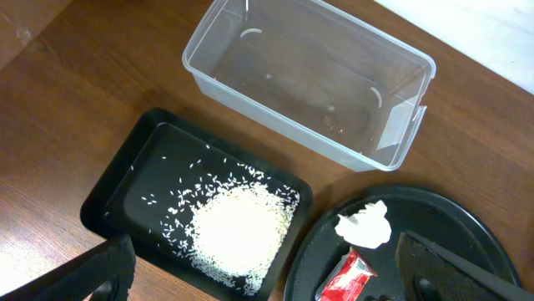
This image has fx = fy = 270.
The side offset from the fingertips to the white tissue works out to 0.135 metres to the right.
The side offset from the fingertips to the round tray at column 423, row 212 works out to 0.249 metres to the right.
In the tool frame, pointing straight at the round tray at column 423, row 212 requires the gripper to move down.
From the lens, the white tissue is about 0.379 metres away.
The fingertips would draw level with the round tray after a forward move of 0.275 metres.
